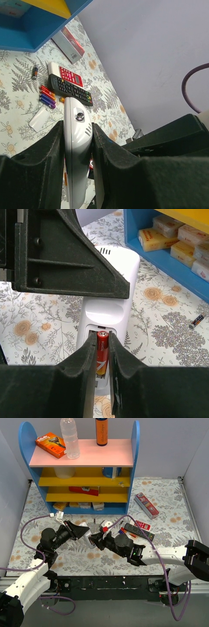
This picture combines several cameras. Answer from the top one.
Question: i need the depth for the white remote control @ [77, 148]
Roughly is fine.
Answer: 4 inches

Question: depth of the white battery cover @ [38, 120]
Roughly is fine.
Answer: 14 inches

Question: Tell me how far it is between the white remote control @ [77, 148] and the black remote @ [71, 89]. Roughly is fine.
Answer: 15 inches

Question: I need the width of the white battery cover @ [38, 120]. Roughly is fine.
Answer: 1 inch

